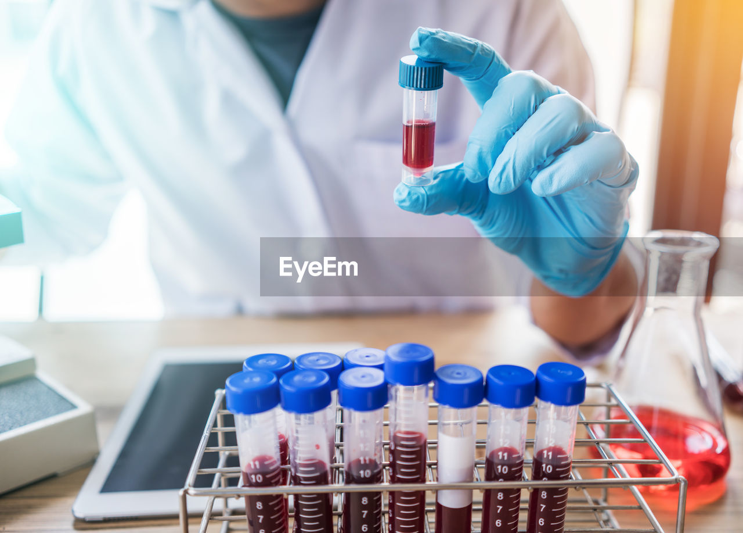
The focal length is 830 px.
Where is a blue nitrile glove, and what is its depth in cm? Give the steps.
Location: (530, 170)
Opposite edges: (421, 28), (606, 273)
Size in the image = sqrt((606 - 421)**2 + (273 - 28)**2) = 307 px
Physical size ~ 14.3 cm
Distance = focal length * physical size / size in the image = 830 * 14.3 / 307 = 38.7 cm
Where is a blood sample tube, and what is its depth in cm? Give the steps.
Location: (419, 117)
Opposite edges: (418, 56), (418, 185)
Size in the image = 185 - 56 = 129 px
Physical size ~ 5.9 cm
Distance = focal length * physical size / size in the image = 830 * 5.9 / 129 = 38.0 cm
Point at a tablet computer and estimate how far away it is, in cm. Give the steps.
Location: (166, 430)
Opposite edges: (85, 519), (246, 345)
Size in the image = sqrt((246 - 85)**2 + (519 - 345)**2) = 237 px
Physical size ~ 13.2 cm
Distance = focal length * physical size / size in the image = 830 * 13.2 / 237 = 46.2 cm
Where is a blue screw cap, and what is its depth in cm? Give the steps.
Location: (251, 392)
Opposite edges: (225, 396), (278, 387)
Size in the image = sqrt((278 - 225)**2 + (396 - 387)**2) = 54 px
Physical size ~ 2.1 cm
Distance = focal length * physical size / size in the image = 830 * 2.1 / 54 = 32.3 cm
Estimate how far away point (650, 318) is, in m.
0.439
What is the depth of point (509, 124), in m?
0.371
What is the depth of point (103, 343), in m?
0.581
